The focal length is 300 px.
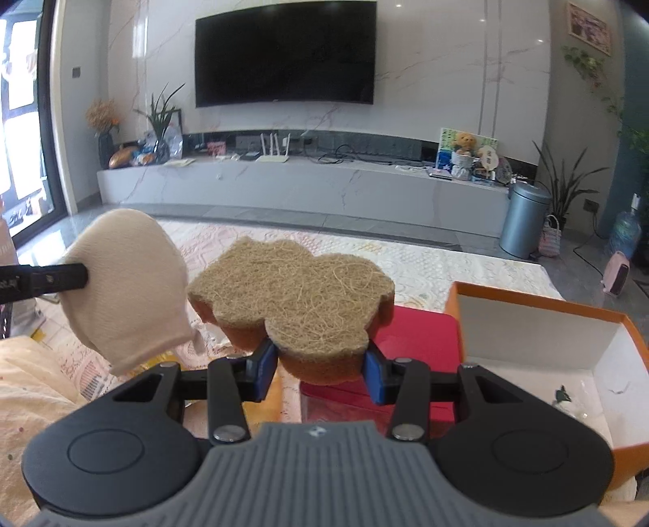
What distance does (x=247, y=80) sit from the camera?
1.623 meters

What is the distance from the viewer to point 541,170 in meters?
1.571

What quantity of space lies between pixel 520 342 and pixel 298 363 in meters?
0.341

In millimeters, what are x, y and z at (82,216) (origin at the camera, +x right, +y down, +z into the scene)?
(-2046, -503, 1999)

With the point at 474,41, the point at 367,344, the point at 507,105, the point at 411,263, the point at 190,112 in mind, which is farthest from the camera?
the point at 190,112

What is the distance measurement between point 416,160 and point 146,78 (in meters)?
2.186

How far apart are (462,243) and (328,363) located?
1697mm

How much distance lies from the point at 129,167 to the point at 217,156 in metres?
0.807

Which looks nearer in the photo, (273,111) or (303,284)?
(303,284)

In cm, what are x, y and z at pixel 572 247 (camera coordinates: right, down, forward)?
(181.7, -19.5, 162.5)

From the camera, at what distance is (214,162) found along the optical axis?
183.5cm

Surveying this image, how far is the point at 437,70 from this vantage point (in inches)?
56.62

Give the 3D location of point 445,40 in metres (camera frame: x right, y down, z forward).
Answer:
(0.757, -1.416, 1.309)

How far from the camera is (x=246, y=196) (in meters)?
1.896

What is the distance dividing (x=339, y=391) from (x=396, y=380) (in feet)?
0.382

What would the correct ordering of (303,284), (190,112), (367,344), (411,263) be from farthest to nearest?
1. (190,112)
2. (411,263)
3. (303,284)
4. (367,344)

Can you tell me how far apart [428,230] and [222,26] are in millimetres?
1894

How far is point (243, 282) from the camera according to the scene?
15.1 centimetres

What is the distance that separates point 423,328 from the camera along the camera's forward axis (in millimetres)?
250

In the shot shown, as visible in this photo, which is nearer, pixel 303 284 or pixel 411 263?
pixel 303 284

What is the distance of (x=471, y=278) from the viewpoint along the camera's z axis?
1.758 feet

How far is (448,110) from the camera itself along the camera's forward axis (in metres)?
1.560

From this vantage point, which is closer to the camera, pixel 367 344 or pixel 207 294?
pixel 367 344
